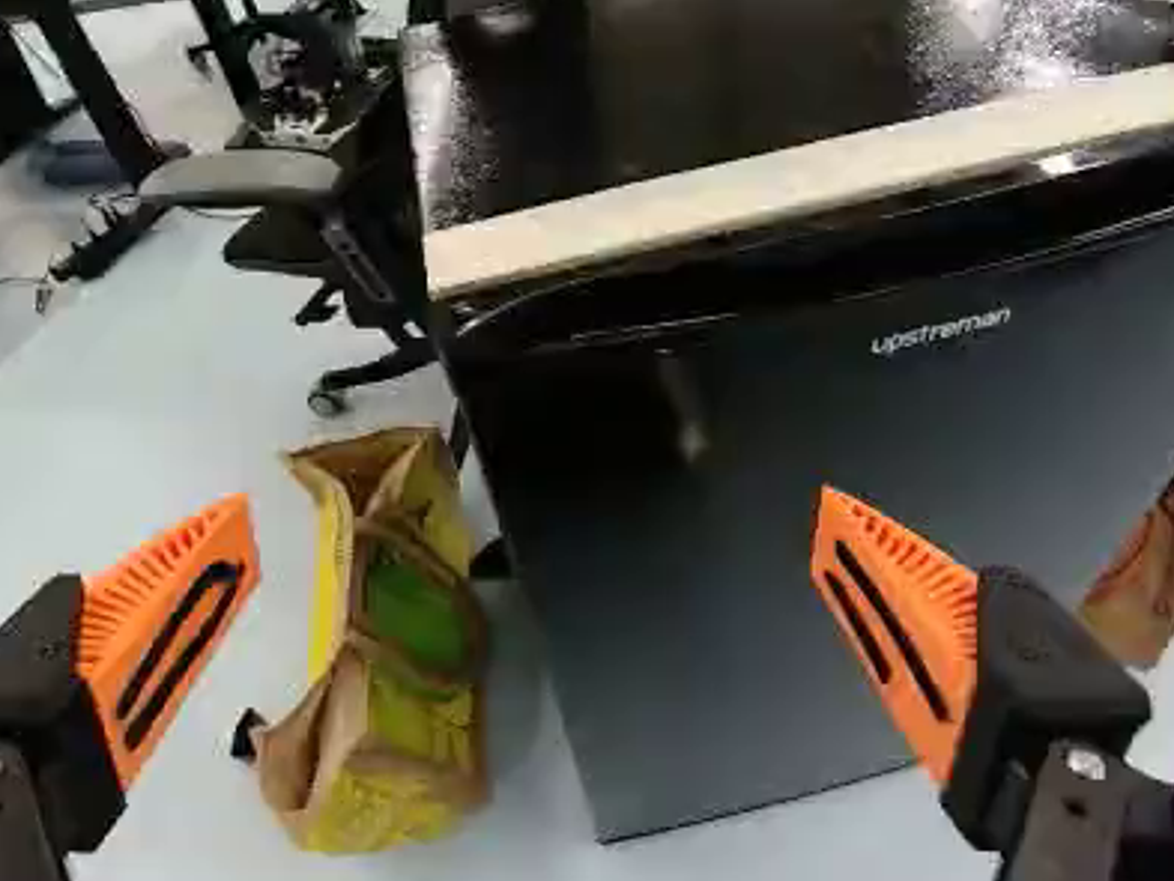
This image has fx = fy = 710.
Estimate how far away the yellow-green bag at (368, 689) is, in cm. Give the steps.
Physical span ≈ 47.7 cm
Endpoints: (368, 437), (368, 849)
Apparent span = 849 - 437 = 412 px
Depth = focal length × physical span / apparent span = 710 × 47.7 / 412 = 82.2 cm
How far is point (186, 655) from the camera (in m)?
0.149
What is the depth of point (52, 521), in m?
1.326
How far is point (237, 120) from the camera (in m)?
2.614
